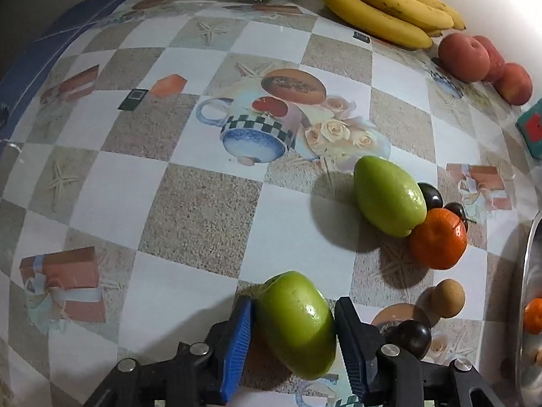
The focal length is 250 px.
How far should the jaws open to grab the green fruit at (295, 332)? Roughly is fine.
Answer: 3 centimetres.
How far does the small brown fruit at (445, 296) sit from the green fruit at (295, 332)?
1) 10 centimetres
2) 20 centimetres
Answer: 1
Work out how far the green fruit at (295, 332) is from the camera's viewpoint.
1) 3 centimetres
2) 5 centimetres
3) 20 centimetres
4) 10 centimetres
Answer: 4
